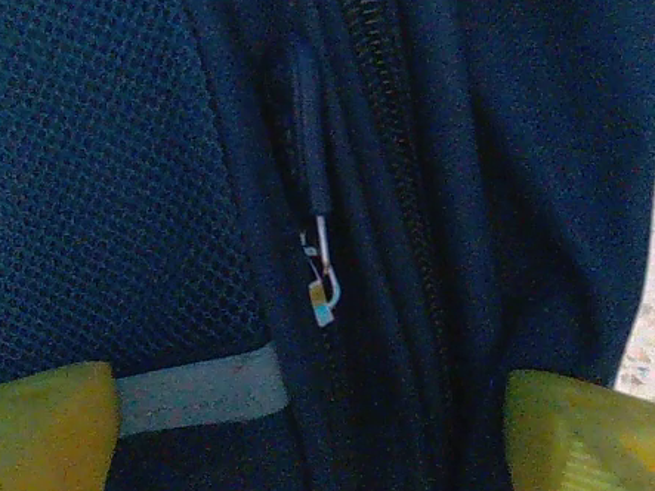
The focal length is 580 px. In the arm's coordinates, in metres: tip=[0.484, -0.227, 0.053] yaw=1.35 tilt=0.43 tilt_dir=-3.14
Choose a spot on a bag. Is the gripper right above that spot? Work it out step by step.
Bag: at (268, 124)
Going straight down, the gripper lands at: (307, 398)
Gap right in the picture ≈ -0.006 m
Gap up in the picture ≈ 0.044 m
Picture right, in the arm's axes = (cos(yaw), sin(yaw)) = (cos(1.35), sin(1.35)) = (0.219, 0.976)
Picture up, in the arm's axes = (-sin(yaw), cos(yaw)) = (-0.976, 0.219)
Move = gap right × picture right + gap up × picture up = -0.006 × (0.219, 0.976) + 0.044 × (-0.976, 0.219) = (-0.044, 0.004) m
Target = tip + move = (0.484, -0.227) + (-0.044, 0.004) = (0.440, -0.223) m
Distance to move = √((-0.044)² + 0.004²) = 0.044 m
Lined up (within 0.02 m)? 0.044 ≥ 0.02, so no
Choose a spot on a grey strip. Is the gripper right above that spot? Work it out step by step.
Grey strip: at (235, 388)
Going straight down, the gripper lands at: (307, 398)
Gap right in the picture ≈ -0.010 m
Gap up in the picture ≈ 0.004 m
Picture right, in the arm's axes = (cos(yaw), sin(yaw)) = (cos(1.35), sin(1.35)) = (0.219, 0.976)
Picture up, in the arm's axes = (-sin(yaw), cos(yaw)) = (-0.976, 0.219)
Move = gap right × picture right + gap up × picture up = -0.010 × (0.219, 0.976) + 0.004 × (-0.976, 0.219) = (-0.006, -0.009) m
Target = tip + move = (0.484, -0.227) + (-0.006, -0.009) = (0.478, -0.236) m
Distance to move = √((-0.006)² + (-0.009)²) = 0.011 m
Lined up (within 0.02 m)? 0.011 < 0.02, so yes
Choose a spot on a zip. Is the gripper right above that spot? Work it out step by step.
Zip: at (380, 62)
Going straight down, the gripper lands at: (307, 398)
Gap right in the picture ≈ 0.011 m
Gap up in the picture ≈ 0.055 m
Picture right, in the arm's axes = (cos(yaw), sin(yaw)) = (cos(1.35), sin(1.35)) = (0.219, 0.976)
Picture up, in the arm's axes = (-sin(yaw), cos(yaw)) = (-0.976, 0.219)
Move = gap right × picture right + gap up × picture up = 0.011 × (0.219, 0.976) + 0.055 × (-0.976, 0.219) = (-0.051, 0.023) m
Target = tip + move = (0.484, -0.227) + (-0.051, 0.023) = (0.433, -0.204) m
Distance to move = √((-0.051)² + 0.023²) = 0.056 m
Lined up (within 0.02 m)? 0.056 ≥ 0.02, so no
